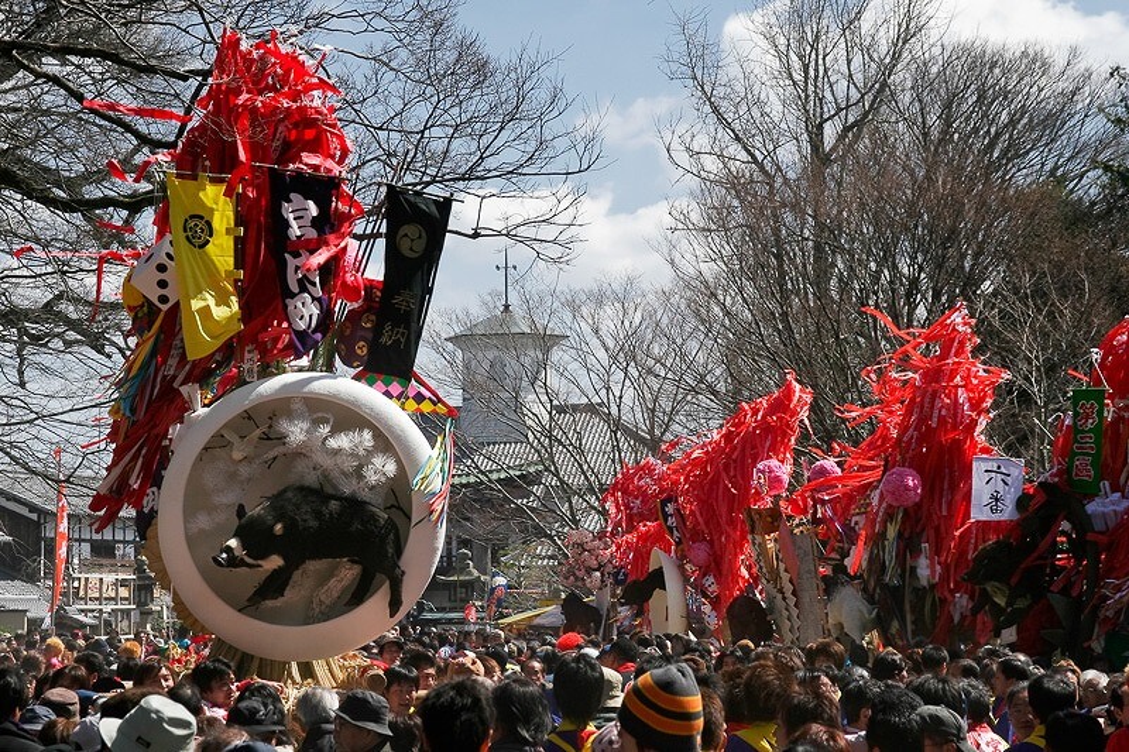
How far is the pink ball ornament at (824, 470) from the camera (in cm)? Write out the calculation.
Edges: (806, 477), (840, 468)
Real span ≈ 36.0 cm
Span in the image = √((840 − 806)² + (477 − 468)²) = 35 px
Focal length ≈ 3130 px
Depth = focal length × real span ÷ span in the image = 3130 × 36.0 ÷ 35 = 3219.4 cm
